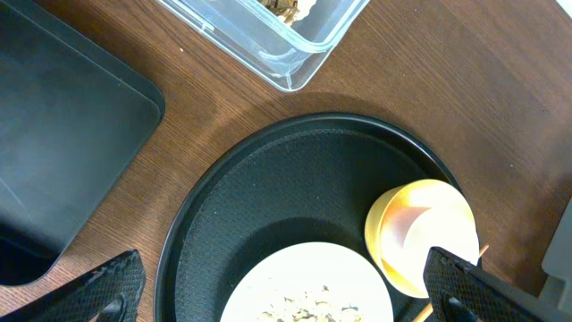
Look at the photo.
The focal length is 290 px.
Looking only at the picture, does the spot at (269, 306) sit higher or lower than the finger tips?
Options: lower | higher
lower
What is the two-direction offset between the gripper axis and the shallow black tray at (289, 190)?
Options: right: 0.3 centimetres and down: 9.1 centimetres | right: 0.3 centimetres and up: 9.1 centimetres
right: 0.3 centimetres and down: 9.1 centimetres
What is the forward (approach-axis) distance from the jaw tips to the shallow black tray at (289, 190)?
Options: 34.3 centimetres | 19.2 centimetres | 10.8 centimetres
19.2 centimetres
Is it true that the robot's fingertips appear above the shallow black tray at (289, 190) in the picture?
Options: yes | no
no
